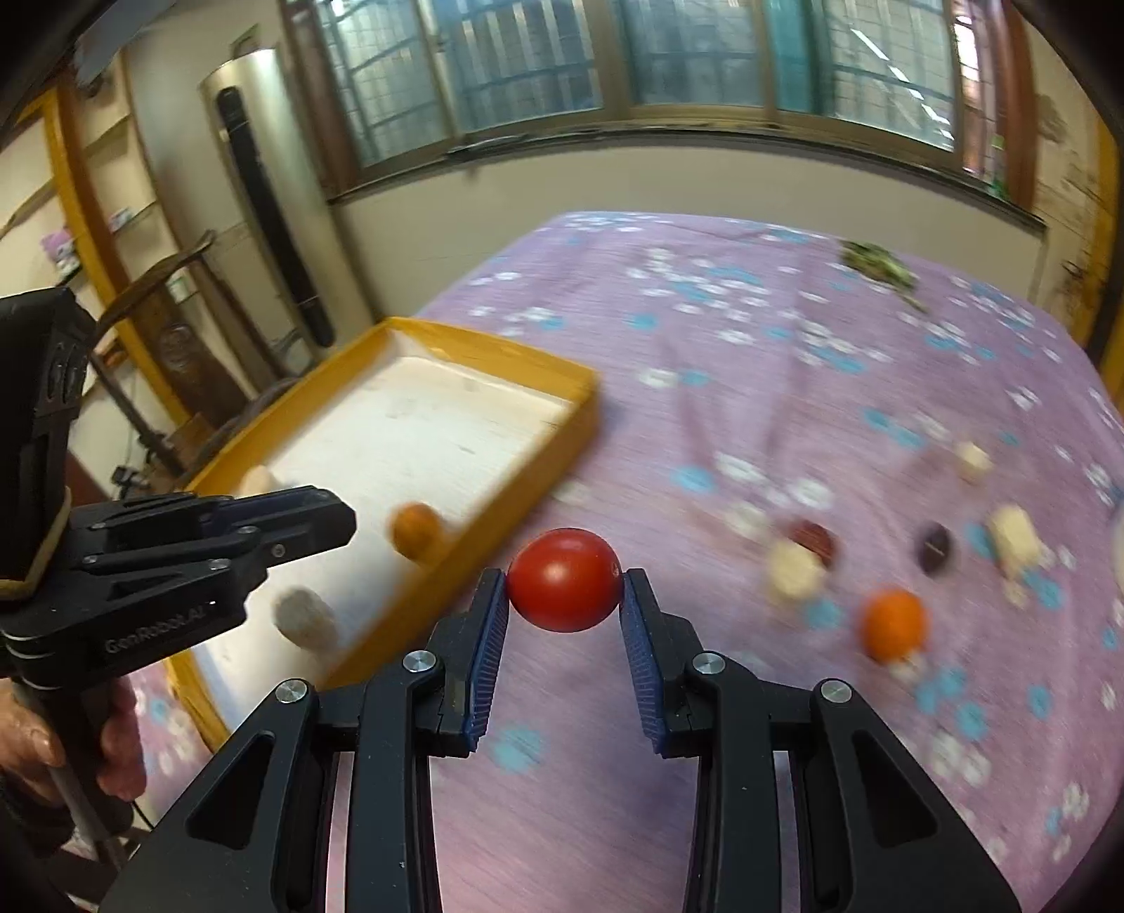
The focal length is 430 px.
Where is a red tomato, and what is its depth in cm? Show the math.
Location: (563, 581)
Edges: (507, 580), (622, 580)
Size in pixels = 622 - 507 = 115 px
Actual size ≈ 3.1 cm
Distance = focal length * actual size / size in pixels = 430 * 3.1 / 115 = 11.6 cm
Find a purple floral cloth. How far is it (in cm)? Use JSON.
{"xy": [770, 388], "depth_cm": 27.8}
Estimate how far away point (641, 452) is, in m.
0.263
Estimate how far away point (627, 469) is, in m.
0.256
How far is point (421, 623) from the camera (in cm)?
19.6
